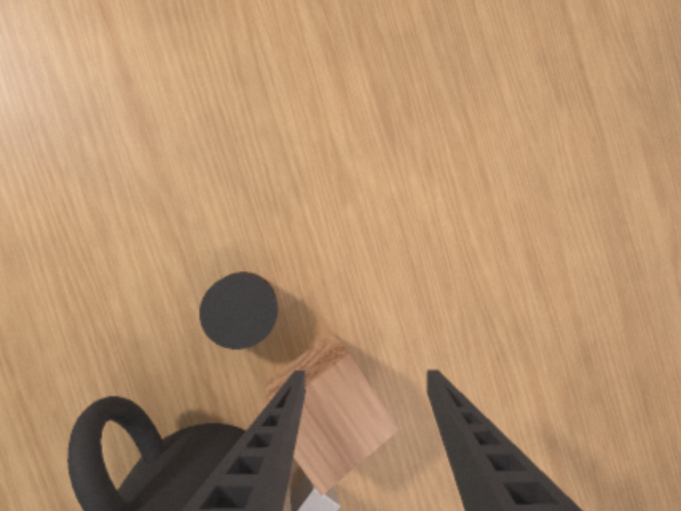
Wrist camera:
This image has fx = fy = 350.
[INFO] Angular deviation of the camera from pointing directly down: 11°
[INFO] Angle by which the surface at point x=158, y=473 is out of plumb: 1°
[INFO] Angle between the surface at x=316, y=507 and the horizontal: 0°
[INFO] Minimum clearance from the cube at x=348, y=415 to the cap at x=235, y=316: 2.5 centimetres
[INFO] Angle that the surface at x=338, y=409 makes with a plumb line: 90°
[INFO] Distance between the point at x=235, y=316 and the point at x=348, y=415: 7.4 centimetres
